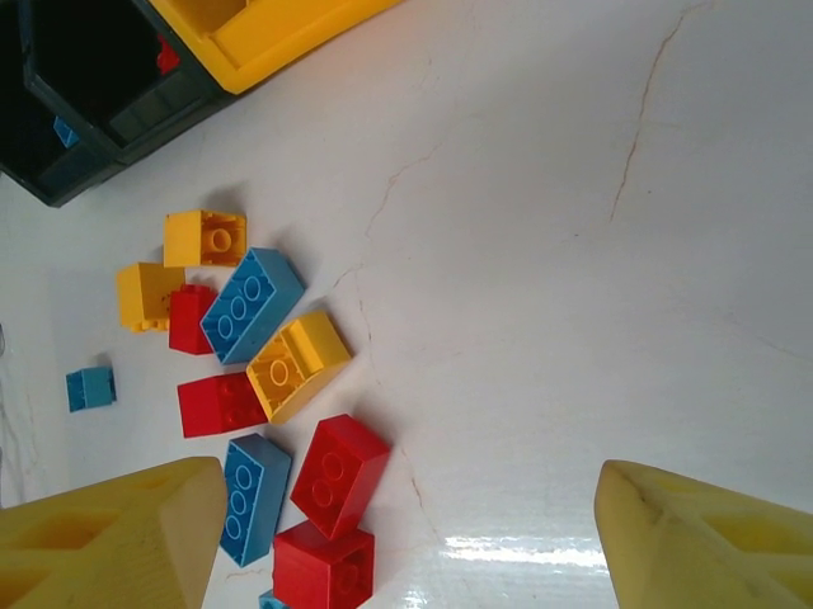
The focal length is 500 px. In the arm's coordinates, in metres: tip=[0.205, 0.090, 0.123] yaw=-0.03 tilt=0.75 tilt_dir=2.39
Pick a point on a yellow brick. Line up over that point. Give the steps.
Yellow brick: pixel (306, 354)
Going straight down, the gripper lands at: (582, 395)
Gap right in the picture ~ -0.127 m
Gap up in the picture ~ 0.009 m
Picture right, in the arm's axes = (cos(yaw), sin(yaw)) = (cos(-0.03), sin(-0.03)) = (1.000, -0.030)
Picture up, in the arm's axes = (-sin(yaw), cos(yaw)) = (0.030, 1.000)
Move = gap right * picture right + gap up * picture up = -0.127 * (1.000, -0.030) + 0.009 * (0.030, 1.000) = (-0.127, 0.013) m
Goal = tip + move = (0.205, 0.090) + (-0.127, 0.013) = (0.078, 0.103) m
Distance to move = sqrt((-0.127)**2 + 0.013**2) = 0.128 m
Lined up to begin with (within 0.02 m)? 0.128 >= 0.02, so no
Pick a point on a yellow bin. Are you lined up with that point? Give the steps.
Yellow bin: pixel (244, 38)
Going straight down, the gripper lands at: (582, 395)
Gap right in the picture ~ -0.147 m
Gap up in the picture ~ 0.161 m
Picture right, in the arm's axes = (cos(yaw), sin(yaw)) = (cos(-0.03), sin(-0.03)) = (1.000, -0.030)
Picture up, in the arm's axes = (-sin(yaw), cos(yaw)) = (0.030, 1.000)
Move = gap right * picture right + gap up * picture up = -0.147 * (1.000, -0.030) + 0.161 * (0.030, 1.000) = (-0.142, 0.165) m
Goal = tip + move = (0.205, 0.090) + (-0.142, 0.165) = (0.063, 0.255) m
Distance to move = sqrt((-0.142)**2 + 0.165**2) = 0.218 m
Lined up (within 0.02 m)? 0.218 >= 0.02, so no
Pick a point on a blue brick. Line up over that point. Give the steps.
Blue brick: pixel (263, 288)
Going straight down, the gripper lands at: (582, 395)
Gap right in the picture ~ -0.157 m
Gap up in the picture ~ 0.041 m
Picture right, in the arm's axes = (cos(yaw), sin(yaw)) = (cos(-0.03), sin(-0.03)) = (1.000, -0.030)
Picture up, in the arm's axes = (-sin(yaw), cos(yaw)) = (0.030, 1.000)
Move = gap right * picture right + gap up * picture up = -0.157 * (1.000, -0.030) + 0.041 * (0.030, 1.000) = (-0.156, 0.046) m
Goal = tip + move = (0.205, 0.090) + (-0.156, 0.046) = (0.049, 0.136) m
Distance to move = sqrt((-0.156)**2 + 0.046**2) = 0.163 m
Lined up to begin with (within 0.02 m)? 0.163 >= 0.02, so no
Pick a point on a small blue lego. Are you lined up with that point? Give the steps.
Small blue lego: pixel (92, 387)
Going straight down, the gripper lands at: (582, 395)
Gap right in the picture ~ -0.370 m
Gap up in the picture ~ -0.032 m
Picture right, in the arm's axes = (cos(yaw), sin(yaw)) = (cos(-0.03), sin(-0.03)) = (1.000, -0.030)
Picture up, in the arm's axes = (-sin(yaw), cos(yaw)) = (0.030, 1.000)
Move = gap right * picture right + gap up * picture up = -0.370 * (1.000, -0.030) + (-0.032) * (0.030, 1.000) = (-0.371, -0.021) m
Goal = tip + move = (0.205, 0.090) + (-0.371, -0.021) = (-0.166, 0.069) m
Distance to move = sqrt((-0.371)**2 + (-0.021)**2) = 0.372 m
Lined up (within 0.02 m)? 0.372 >= 0.02, so no
